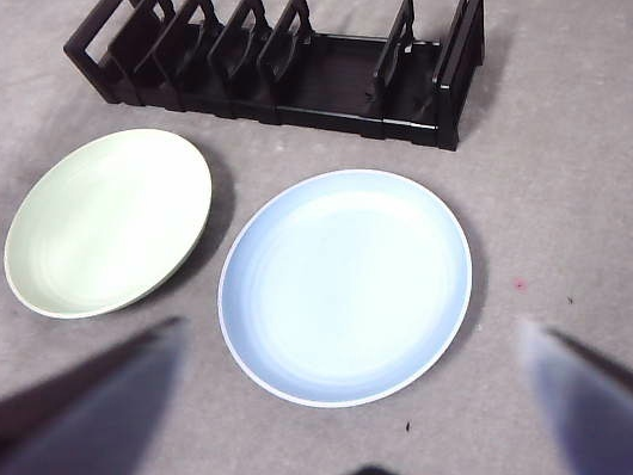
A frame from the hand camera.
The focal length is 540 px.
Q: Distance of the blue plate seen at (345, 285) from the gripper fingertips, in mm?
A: 309
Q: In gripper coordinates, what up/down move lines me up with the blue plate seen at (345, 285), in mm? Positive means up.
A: -133
